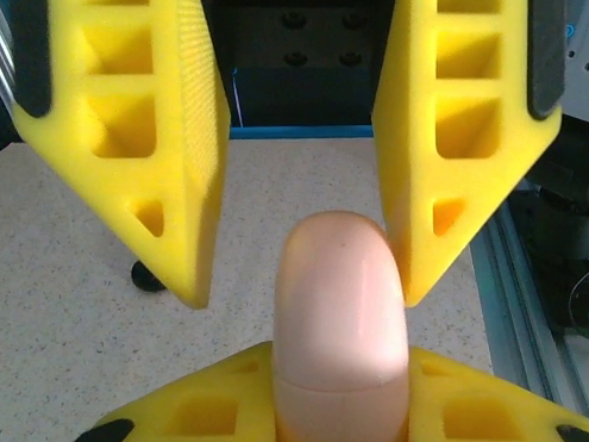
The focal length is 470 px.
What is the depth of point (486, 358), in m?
0.353
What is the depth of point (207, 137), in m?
0.089
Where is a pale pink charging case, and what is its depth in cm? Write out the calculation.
Position in the image: (339, 312)
Edge pixels: (273, 350), (408, 350)
Apparent size = 408 − 273 = 135 px
Physical size ≈ 1.9 cm
Distance = focal length × physical size ÷ apparent size = 470 × 1.9 ÷ 135 = 6.6 cm
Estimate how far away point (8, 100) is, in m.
0.738
